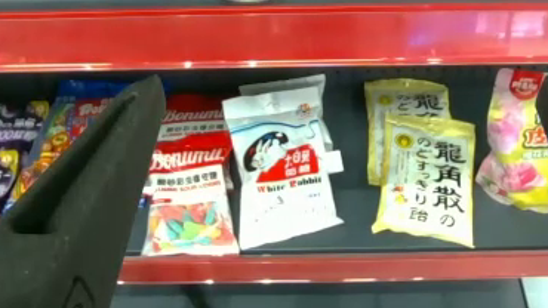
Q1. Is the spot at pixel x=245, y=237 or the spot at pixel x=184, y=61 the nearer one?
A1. the spot at pixel x=184, y=61

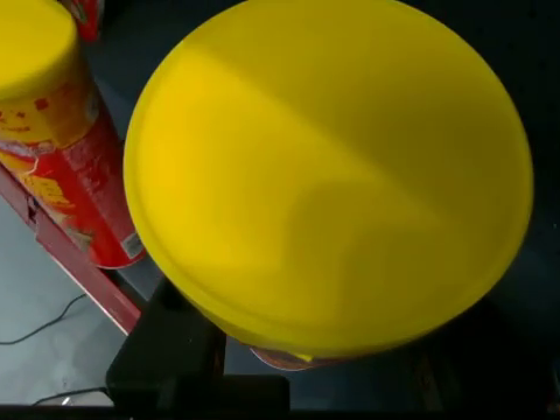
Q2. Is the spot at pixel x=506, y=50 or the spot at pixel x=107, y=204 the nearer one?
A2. the spot at pixel x=107, y=204

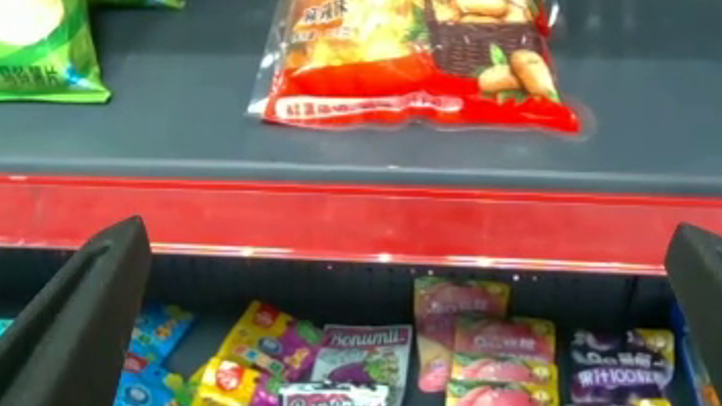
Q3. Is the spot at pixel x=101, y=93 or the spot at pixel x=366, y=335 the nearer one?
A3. the spot at pixel x=101, y=93

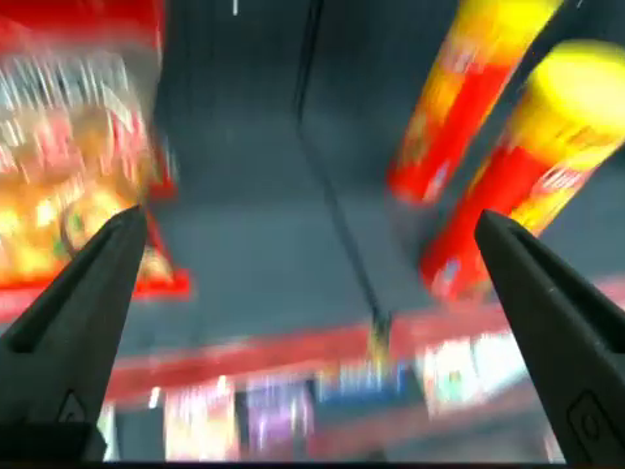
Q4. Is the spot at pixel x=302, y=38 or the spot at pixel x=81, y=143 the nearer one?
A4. the spot at pixel x=81, y=143

